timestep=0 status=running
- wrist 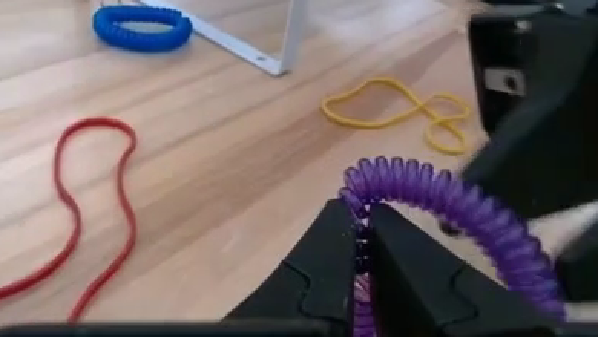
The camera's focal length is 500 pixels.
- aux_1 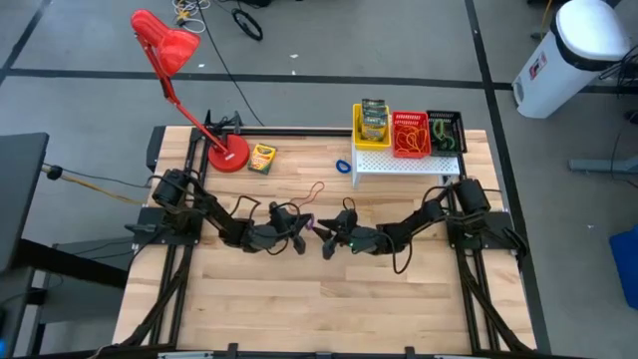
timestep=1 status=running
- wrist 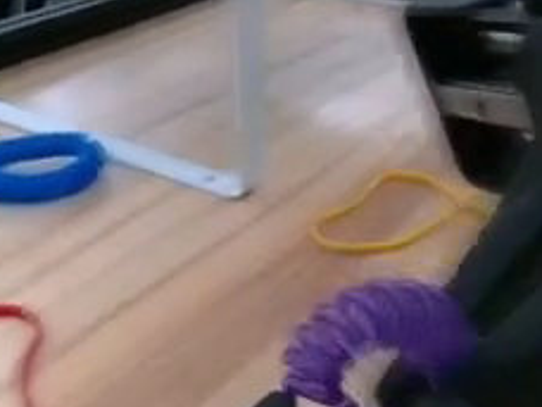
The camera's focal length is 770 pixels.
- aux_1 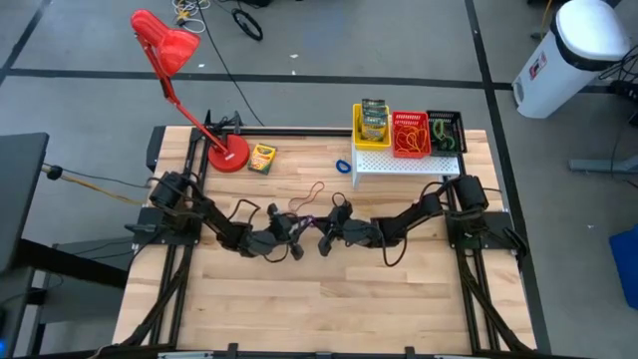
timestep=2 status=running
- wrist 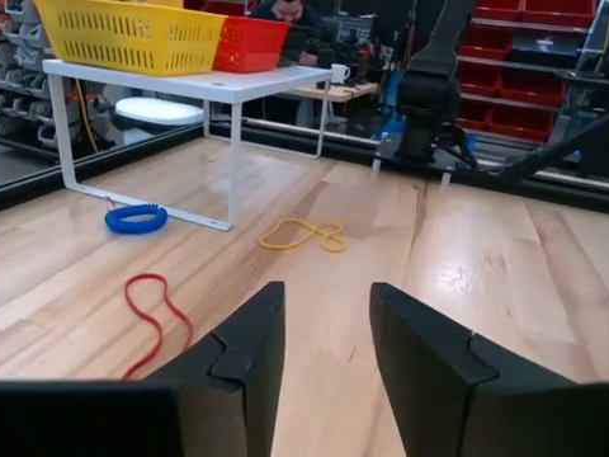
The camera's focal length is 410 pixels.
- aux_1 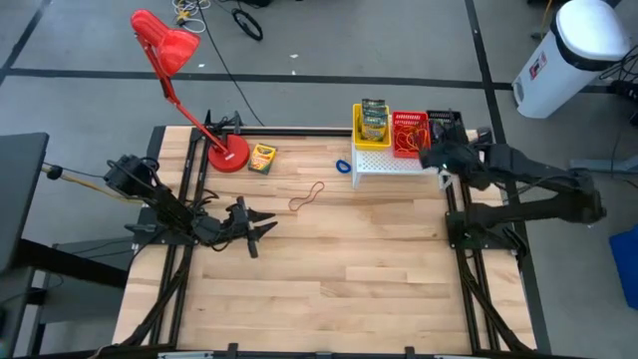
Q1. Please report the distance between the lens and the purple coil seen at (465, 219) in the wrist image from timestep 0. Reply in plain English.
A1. Roughly 10.6 centimeters from the viewpoint.

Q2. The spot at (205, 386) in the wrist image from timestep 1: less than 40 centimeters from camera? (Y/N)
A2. Y

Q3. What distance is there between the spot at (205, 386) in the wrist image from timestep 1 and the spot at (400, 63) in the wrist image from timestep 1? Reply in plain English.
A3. Close to 30.5 centimeters.

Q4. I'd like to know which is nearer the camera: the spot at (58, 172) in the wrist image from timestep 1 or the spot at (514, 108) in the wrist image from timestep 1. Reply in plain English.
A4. The spot at (514, 108) in the wrist image from timestep 1, it seems.

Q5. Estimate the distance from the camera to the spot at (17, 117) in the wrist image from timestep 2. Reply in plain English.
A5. I'd say 267.2 centimeters.

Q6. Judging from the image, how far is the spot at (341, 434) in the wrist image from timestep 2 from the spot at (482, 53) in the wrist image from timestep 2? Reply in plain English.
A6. ~416.7 centimeters

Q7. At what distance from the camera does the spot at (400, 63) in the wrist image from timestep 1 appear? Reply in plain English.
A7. The depth is 47.3 centimeters.

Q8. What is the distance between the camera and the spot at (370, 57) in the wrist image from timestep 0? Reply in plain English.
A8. That's 34.9 centimeters.

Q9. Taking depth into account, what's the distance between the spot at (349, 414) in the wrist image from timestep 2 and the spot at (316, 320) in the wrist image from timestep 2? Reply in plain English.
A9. About 8.3 centimeters, straight-line.

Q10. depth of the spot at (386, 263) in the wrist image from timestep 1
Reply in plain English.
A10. Looks like 27.6 centimeters.

